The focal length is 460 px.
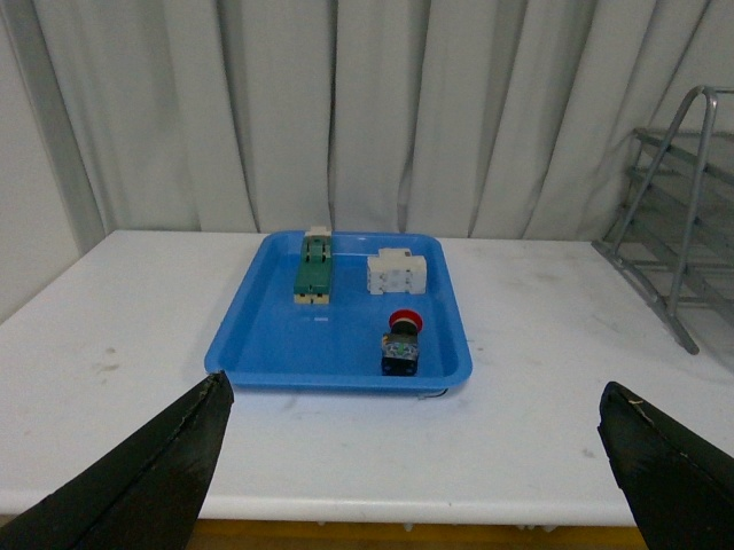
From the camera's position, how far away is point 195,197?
71.8cm

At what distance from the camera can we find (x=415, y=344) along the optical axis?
0.47 m

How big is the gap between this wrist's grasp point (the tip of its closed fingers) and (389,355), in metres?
0.36

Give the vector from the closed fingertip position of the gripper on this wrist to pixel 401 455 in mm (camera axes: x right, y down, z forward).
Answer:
(22, 128, 292)

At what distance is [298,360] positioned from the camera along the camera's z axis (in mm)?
495

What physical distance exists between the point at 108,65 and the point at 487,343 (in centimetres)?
62.1

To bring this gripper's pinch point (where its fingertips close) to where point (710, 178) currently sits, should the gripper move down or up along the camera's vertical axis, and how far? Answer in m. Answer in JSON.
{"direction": "up", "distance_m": 0.140}

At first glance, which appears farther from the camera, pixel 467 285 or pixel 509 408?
pixel 467 285

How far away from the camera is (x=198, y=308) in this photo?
0.58 meters

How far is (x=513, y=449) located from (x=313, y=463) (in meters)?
0.17

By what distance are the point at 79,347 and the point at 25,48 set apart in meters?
0.39

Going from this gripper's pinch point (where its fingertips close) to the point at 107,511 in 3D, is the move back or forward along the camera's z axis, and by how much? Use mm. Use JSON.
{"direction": "back", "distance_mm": 40}

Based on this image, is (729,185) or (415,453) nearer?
(415,453)

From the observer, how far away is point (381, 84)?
2.010 feet

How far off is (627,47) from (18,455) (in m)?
0.80

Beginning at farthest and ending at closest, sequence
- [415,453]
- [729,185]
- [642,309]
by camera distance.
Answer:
[642,309] → [729,185] → [415,453]

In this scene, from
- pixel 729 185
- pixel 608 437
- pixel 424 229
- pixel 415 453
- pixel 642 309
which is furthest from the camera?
pixel 424 229

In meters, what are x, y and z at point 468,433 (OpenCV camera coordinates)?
(0.093, 0.138, 0.415)

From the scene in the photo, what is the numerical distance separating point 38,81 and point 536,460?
737 mm

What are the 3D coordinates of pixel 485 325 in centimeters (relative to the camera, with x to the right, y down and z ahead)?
(14.4, 5.4, 55.5)

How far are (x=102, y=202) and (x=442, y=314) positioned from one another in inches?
22.39

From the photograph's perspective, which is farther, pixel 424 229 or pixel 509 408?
pixel 424 229

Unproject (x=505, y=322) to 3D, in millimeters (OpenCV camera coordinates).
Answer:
(170, 50, 563)

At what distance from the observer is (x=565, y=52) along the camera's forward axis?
602 millimetres

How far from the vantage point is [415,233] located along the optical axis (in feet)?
2.45

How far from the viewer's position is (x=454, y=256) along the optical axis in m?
0.70

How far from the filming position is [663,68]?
0.60m
